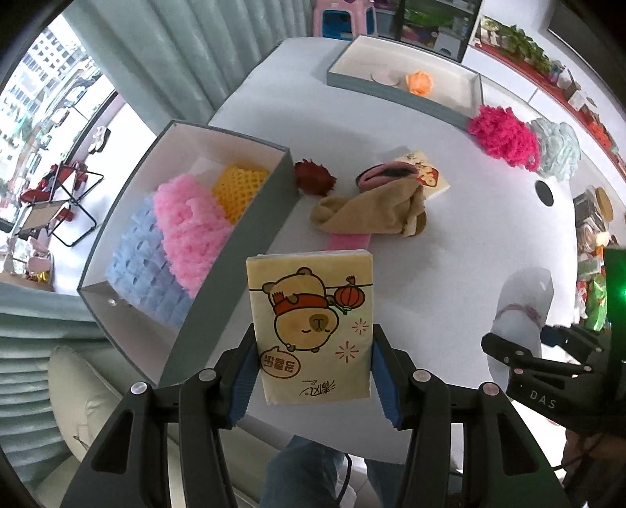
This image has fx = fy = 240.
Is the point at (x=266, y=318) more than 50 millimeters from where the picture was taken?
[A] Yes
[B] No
[A]
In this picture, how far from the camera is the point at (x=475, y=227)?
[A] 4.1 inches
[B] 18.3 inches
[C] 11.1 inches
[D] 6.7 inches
[C]
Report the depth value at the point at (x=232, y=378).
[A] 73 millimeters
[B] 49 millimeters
[A]
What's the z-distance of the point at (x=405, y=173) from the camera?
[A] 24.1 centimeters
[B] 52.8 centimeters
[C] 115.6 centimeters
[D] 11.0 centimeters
[A]
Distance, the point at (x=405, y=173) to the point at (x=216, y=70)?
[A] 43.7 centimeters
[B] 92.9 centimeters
[B]
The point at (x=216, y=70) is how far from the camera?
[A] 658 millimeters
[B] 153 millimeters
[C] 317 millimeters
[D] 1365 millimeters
[A]
